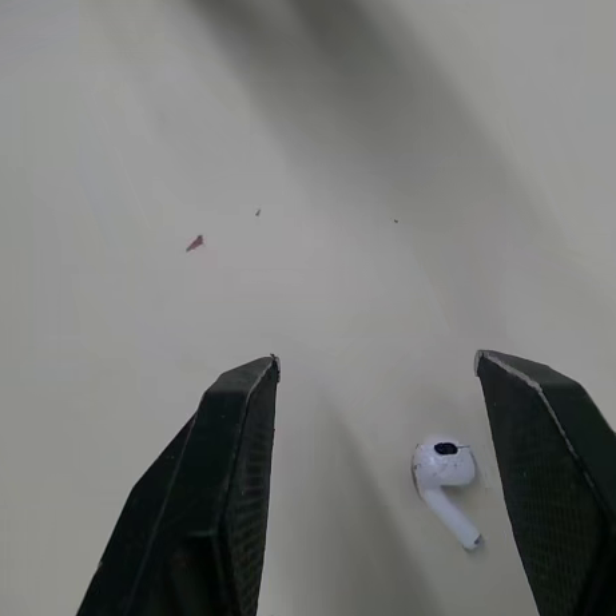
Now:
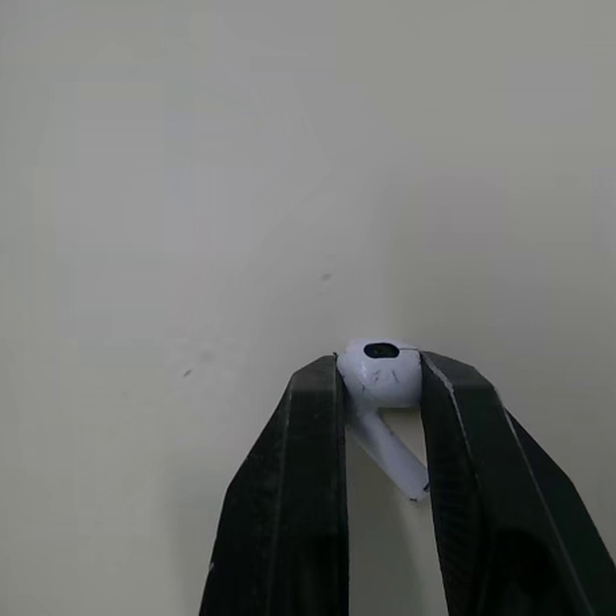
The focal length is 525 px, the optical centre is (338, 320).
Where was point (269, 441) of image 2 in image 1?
on the gripper
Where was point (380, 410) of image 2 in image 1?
on the gripper
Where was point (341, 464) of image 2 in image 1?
on the gripper
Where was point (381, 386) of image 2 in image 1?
moved
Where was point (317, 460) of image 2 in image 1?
on the gripper
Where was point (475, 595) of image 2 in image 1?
on the gripper
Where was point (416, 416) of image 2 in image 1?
on the gripper
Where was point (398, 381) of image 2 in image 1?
moved
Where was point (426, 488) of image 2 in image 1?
on the gripper
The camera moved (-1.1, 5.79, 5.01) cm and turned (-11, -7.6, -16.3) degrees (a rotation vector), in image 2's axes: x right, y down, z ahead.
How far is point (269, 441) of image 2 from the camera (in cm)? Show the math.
In image 1: it moves with the camera, so can't triangulate
Estimated depth ≈ 7.3 cm
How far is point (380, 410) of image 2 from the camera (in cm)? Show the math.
In image 1: it moves with the camera, so can't triangulate
Estimated depth ≈ 9.6 cm
